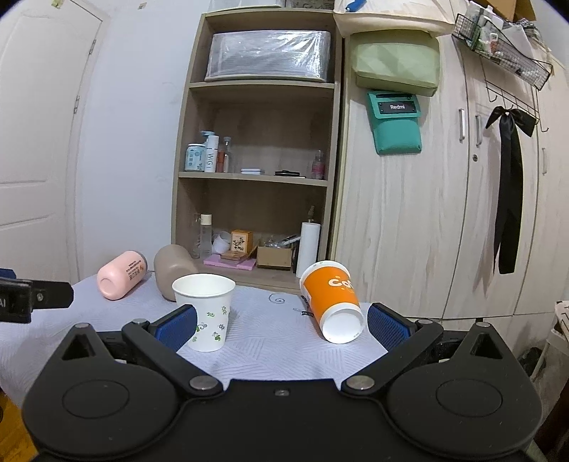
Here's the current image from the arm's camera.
will need to grip the orange paper cup at x=326, y=288, how wide is it
(Unit: inches) Roughly is fine. Number only.
Answer: 3
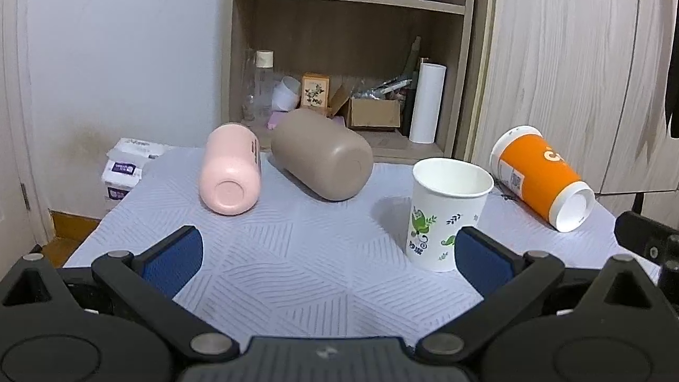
will need to grip the pink cup at x=229, y=177, how wide is it
(Unit: inches) Roughly is fine. Number only.
Answer: 2
